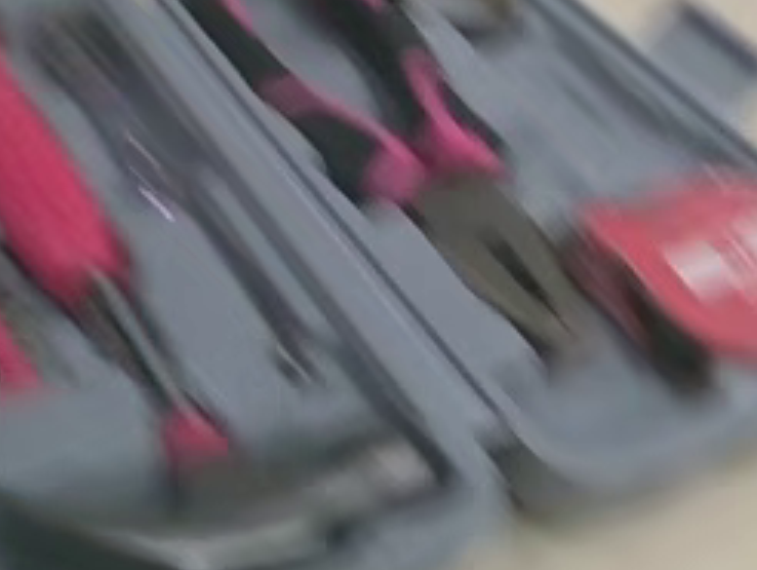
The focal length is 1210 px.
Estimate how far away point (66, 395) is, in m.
0.22
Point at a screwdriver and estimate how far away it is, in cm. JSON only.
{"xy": [63, 238], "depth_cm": 24.7}
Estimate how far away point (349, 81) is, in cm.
31.7
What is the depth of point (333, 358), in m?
0.24
